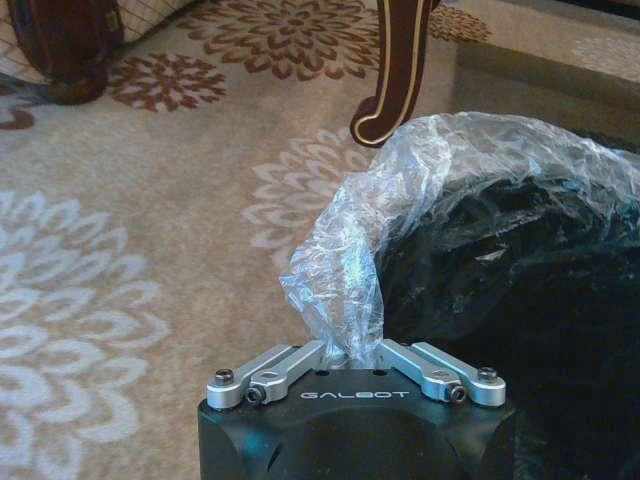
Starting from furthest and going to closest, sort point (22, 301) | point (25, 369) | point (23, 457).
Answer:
point (22, 301) → point (25, 369) → point (23, 457)

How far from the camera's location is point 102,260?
18.96 inches

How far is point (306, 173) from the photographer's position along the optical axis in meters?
0.641

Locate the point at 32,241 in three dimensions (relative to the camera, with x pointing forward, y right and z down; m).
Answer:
(0.484, -0.363, -0.007)

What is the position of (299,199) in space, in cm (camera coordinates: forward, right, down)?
(59.9, -3.8, -7.2)

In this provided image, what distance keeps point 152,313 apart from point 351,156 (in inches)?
16.28

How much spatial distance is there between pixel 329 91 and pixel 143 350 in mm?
623

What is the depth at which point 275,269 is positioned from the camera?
0.510 m

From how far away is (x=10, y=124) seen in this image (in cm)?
61.4

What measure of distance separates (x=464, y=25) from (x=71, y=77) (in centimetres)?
107.1

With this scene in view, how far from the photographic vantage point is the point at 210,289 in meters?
0.478

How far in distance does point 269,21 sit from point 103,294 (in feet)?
2.768

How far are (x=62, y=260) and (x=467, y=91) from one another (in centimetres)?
86.2

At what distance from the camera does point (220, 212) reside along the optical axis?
55.9cm

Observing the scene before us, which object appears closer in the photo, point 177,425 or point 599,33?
point 177,425

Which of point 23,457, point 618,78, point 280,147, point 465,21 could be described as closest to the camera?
point 23,457

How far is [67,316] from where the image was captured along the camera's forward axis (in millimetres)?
430

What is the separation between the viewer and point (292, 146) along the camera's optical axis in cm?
68.1

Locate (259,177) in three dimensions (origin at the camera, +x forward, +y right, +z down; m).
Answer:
(0.618, -0.102, -0.109)

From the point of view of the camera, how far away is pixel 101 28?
645 mm

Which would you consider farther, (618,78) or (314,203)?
(618,78)

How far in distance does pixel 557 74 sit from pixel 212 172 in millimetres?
961

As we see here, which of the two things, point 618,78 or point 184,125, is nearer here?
point 184,125
